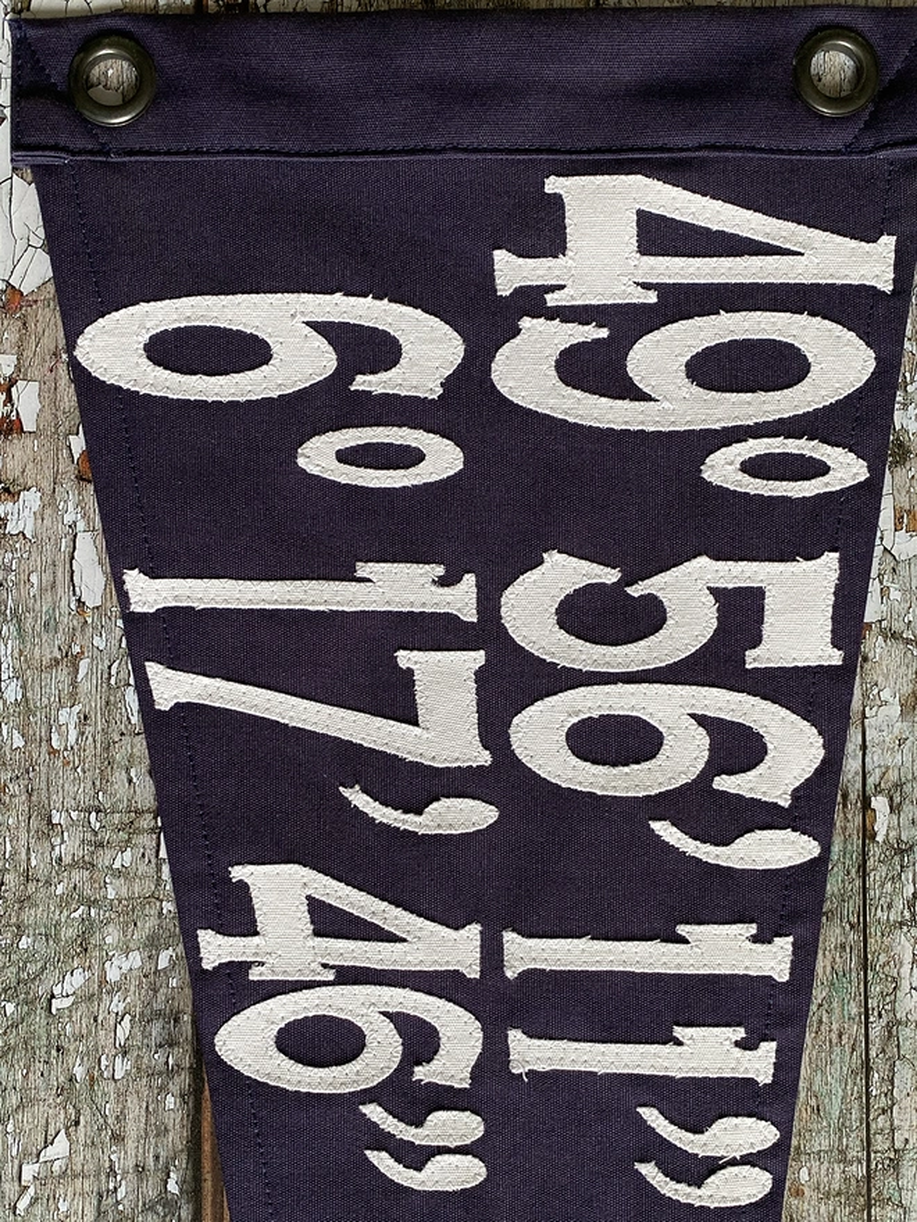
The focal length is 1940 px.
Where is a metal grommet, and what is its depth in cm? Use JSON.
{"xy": [120, 65], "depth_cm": 46.7}
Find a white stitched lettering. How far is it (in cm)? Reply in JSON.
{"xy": [630, 265], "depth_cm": 45.9}
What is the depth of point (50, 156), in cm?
46.1
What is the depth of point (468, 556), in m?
0.474
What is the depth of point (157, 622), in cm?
48.2
